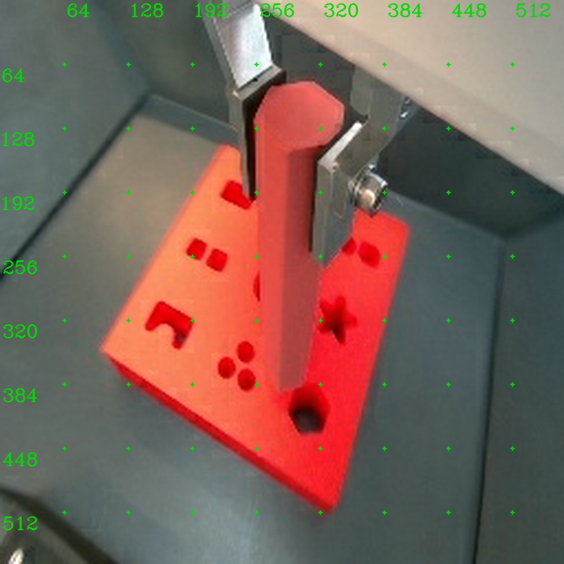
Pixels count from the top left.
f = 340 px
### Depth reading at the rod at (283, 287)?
6.1 inches

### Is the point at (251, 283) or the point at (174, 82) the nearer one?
The point at (251, 283)

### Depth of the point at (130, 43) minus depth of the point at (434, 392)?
6.2 inches

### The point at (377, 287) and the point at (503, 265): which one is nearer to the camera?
The point at (377, 287)

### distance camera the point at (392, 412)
13.4 inches

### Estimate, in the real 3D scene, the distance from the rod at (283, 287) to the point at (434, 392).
10.3 inches

